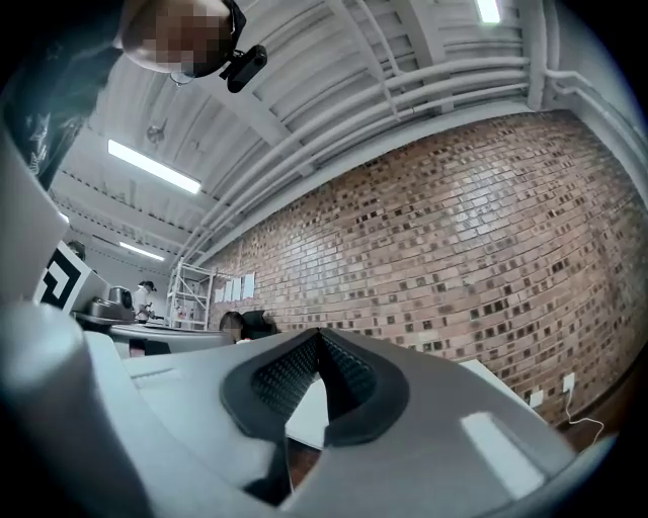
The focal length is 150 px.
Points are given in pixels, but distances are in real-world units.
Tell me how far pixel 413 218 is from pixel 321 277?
71.0 cm

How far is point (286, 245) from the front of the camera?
136.2 centimetres

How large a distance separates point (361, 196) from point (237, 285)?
1605 millimetres

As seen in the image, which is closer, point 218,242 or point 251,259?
point 251,259

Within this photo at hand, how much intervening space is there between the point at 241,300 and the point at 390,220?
1.606 meters

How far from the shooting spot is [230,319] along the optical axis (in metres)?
1.012

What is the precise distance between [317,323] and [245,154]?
6.118 feet

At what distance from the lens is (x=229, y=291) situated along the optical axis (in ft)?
5.534

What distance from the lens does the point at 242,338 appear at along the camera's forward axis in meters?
1.011

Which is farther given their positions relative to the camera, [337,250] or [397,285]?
[337,250]

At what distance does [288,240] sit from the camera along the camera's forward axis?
1371 mm

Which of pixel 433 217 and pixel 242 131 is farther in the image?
pixel 242 131

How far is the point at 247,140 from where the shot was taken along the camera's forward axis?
1293 millimetres

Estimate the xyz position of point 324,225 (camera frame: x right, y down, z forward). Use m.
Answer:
(0.008, -0.219, 1.189)

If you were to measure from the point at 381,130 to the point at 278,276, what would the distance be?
5.834 ft

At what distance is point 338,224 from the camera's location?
1.117 metres

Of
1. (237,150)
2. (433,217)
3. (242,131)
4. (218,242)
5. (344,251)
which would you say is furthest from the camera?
(218,242)

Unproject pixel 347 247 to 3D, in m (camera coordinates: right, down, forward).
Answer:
(0.163, -0.037, 1.010)

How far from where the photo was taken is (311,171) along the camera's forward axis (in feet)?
4.951

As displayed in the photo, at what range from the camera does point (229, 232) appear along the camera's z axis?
2.290 m

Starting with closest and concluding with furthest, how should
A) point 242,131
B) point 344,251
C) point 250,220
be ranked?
1. point 344,251
2. point 242,131
3. point 250,220

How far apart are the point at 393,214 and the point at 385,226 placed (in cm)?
9.1

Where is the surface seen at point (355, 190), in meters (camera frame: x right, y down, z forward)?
(0.254, -0.486, 1.127)
